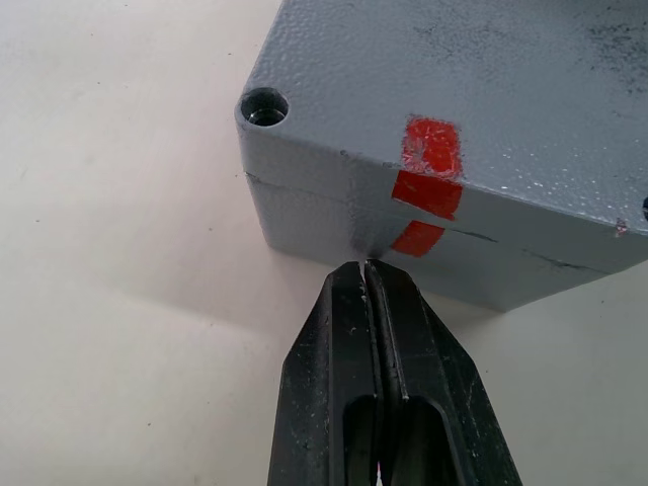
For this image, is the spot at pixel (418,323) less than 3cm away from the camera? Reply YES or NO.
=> NO
